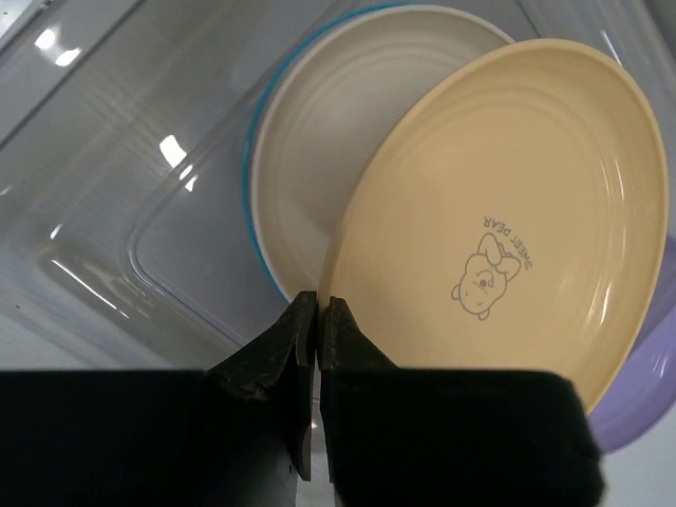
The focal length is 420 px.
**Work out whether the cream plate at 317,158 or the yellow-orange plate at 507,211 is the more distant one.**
cream plate

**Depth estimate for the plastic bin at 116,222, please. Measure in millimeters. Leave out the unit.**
229

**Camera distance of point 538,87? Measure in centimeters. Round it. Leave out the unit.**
16

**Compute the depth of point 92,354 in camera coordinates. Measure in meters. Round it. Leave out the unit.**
0.24

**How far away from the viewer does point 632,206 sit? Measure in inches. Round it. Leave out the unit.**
8

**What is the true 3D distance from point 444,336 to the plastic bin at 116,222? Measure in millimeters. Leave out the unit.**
184

